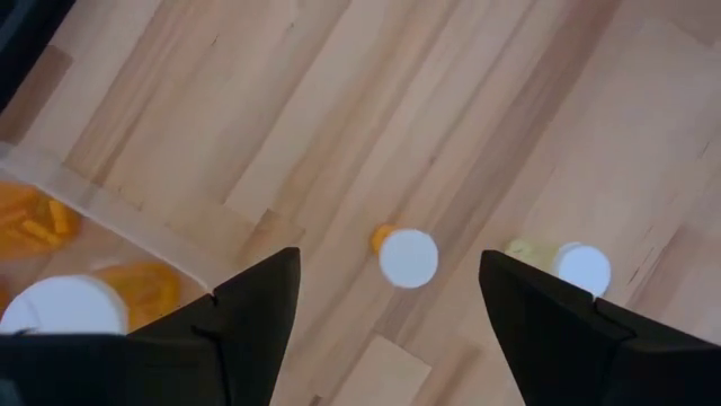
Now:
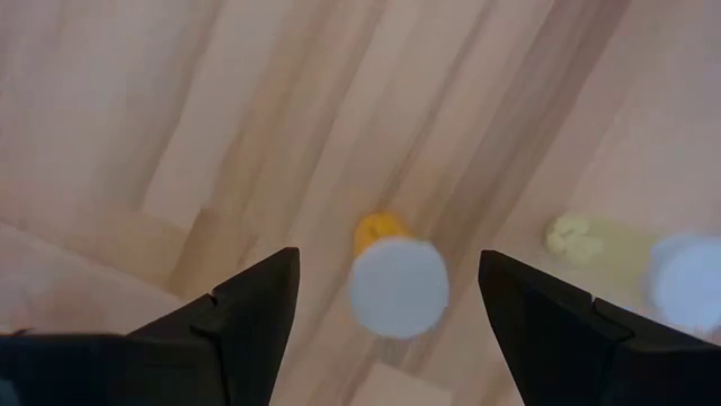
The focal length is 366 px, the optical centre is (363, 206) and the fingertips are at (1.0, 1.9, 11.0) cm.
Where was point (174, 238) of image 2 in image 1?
[244, 229]
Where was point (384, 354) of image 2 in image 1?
[385, 328]
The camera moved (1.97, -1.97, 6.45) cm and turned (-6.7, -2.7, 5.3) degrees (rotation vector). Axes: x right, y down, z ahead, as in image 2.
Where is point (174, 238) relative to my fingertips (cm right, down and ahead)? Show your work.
Same point in image 1: (244, 229)
Lens distortion: small
With the camera's turn undone = (244, 229) rotated by (6.7, 2.7, -5.3) degrees = (264, 196)
Shift in x = 264 - 174 = 90 px
Pixels from centre = 264 - 363 = -99 px
Depth = (focal length × move right - pixels from centre × move ahead) / shift = (366 × 1.97 - (-99) × 6.45) / 90 = (721.02 - (-638.55)) / 90 = 1359.57 / 90 = 15.1 cm
Right of the camera = (x - centre x) × depth / focal length = (174 - 363) × 15.1 / 366 = -7.8 cm
Down from the camera = (y - centre y) × depth / focal length = (238 - 206) × 15.1 / 366 = 1.3 cm
Offset = (right, down, depth) - fingertips = (-7.8, 1.3, 15.1) - (1.0, 1.9, 11.0) = (-8.8, -0.6, 4.1) cm
Between the fingers? no
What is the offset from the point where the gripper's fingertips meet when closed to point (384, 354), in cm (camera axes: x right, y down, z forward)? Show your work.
Same point in image 1: (385, 328)
Lens distortion: small
With the camera's turn undone = (385, 328) rotated by (6.7, 2.7, -5.3) degrees = (410, 279)
Shift in y = 279 - 354 = -75 px
Pixels from centre = 279 - 206 = 73 px
Depth = (focal length × move down - pixels from centre × move ahead) / shift = (366 × (-1.97) - 73 × 6.45) / (-75) = (-721.02 - 470.85) / (-75) = -1191.87 / (-75) = 15.9 cm
Right of the camera = (x - centre x) × depth / focal length = (384 - 363) × 15.9 / 366 = 0.9 cm
Down from the camera = (y - centre y) × depth / focal length = (354 - 206) × 15.9 / 366 = 6.4 cm
Offset = (right, down, depth) - fingertips = (0.9, 6.4, 15.9) - (1.0, 1.9, 11.0) = (-0.1, 4.5, 4.9) cm
Between the fingers? no
